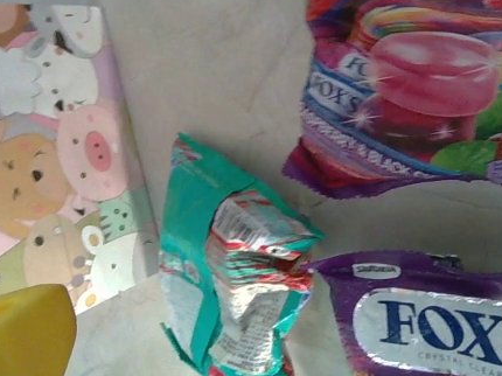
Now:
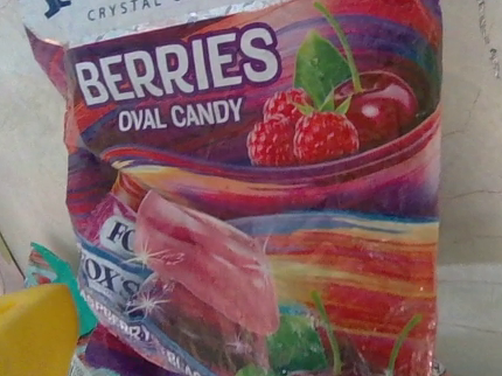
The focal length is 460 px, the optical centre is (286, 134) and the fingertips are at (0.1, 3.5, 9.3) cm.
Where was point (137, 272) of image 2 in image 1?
[362, 92]
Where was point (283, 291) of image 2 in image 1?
out of view
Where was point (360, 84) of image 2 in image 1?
out of view
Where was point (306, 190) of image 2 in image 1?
out of view
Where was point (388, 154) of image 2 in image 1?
out of view
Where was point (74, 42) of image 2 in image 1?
out of view
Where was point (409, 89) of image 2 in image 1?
out of view
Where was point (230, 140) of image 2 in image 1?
out of view
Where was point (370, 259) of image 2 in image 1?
out of view
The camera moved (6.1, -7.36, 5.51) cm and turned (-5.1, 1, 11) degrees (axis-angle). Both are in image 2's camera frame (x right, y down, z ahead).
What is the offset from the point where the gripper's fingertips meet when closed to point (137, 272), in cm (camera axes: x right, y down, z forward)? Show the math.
Same point in image 1: (362, 92)
Lens distortion: small
Without the rotation = (362, 92) rotated by (5.1, -1, -11) degrees = (341, 37)
Shift in y = 37 - 272 = -235 px
Pixels from centre = 37 - 134 = -97 px
Depth = (focal length * move down - pixels from centre * move ahead) / shift = (460 * (-7.36) - (-97) * 5.51) / (-235) = (-3385.6 - (-534.47)) / (-235) = -2851.13 / (-235) = 12.1 cm
Right of the camera = (x - centre x) * depth / focal length = (137 - 286) * 12.1 / 460 = -3.9 cm
Down from the camera = (y - centre y) * depth / focal length = (272 - 134) * 12.1 / 460 = 3.6 cm
From the fingertips = (right, down, depth) - fingertips = (-3.9, 3.6, 12.1) - (0.1, 3.5, 9.3) = (-4.0, 0.1, 2.8) cm
Between the fingers? no
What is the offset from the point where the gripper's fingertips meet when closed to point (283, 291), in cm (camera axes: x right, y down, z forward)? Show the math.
Same point in image 1: out of view, so can't triangulate
Depth ≈ 9.1 cm
Right of the camera = (x - centre x) * depth / focal length = (283 - 286) * 9.1 / 460 = -0.1 cm
Down from the camera = (y - centre y) * depth / focal length = (291 - 134) * 9.1 / 460 = 3.1 cm
From the fingertips = (right, down, depth) - fingertips = (-0.1, 3.1, 9.1) - (0.1, 3.5, 9.3) = (-0.2, -0.4, -0.2) cm
Between the fingers? yes
